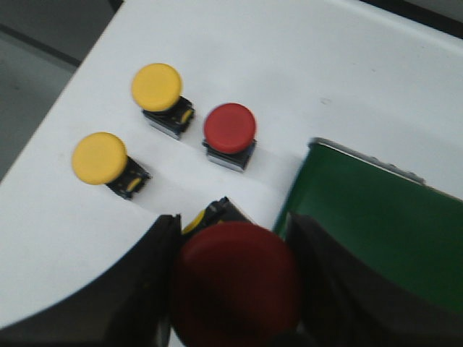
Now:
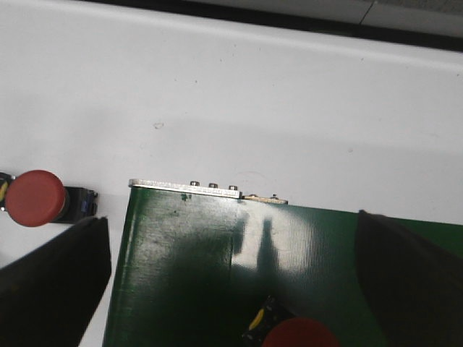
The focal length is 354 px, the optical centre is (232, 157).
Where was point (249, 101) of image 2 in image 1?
[420, 103]
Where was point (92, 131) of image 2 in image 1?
[263, 89]
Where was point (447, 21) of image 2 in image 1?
out of view
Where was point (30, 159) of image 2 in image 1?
[203, 98]
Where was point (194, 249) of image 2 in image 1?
[362, 220]
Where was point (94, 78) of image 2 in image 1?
[276, 42]
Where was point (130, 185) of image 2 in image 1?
[312, 142]
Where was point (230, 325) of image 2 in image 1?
hidden
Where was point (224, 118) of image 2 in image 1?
[391, 112]
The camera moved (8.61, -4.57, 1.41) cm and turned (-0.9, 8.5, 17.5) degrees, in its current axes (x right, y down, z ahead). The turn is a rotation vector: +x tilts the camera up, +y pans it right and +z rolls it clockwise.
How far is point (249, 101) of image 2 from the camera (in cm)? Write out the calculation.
Same point in image 1: (420, 103)
Lens distortion: small
Without the rotation = (420, 103) rotated by (0.9, -8.5, -17.5) degrees = (335, 57)
Shift in x = 335 − 249 = 86 px
Pixels from centre = 335 − 232 = 103 px
Depth = (focal length × move right − pixels from centre × move ahead) / shift = (354 × 8.61 − 103 × 1.41) / 86 = (3047.94 − 145.23) / 86 = 2902.71 / 86 = 33.8 cm
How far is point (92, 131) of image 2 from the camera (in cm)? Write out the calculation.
Same point in image 1: (263, 89)
Lens distortion: small
Without the rotation = (263, 89) rotated by (0.9, -8.5, -17.5) degrees = (188, 85)
Shift in x = 188 − 92 = 96 px
Pixels from centre = 188 − 232 = -44 px
Depth = (focal length × move right − pixels from centre × move ahead) / shift = (354 × 8.61 − (-44) × 1.41) / 96 = (3047.94 − (-62.04)) / 96 = 3109.98 / 96 = 32.4 cm
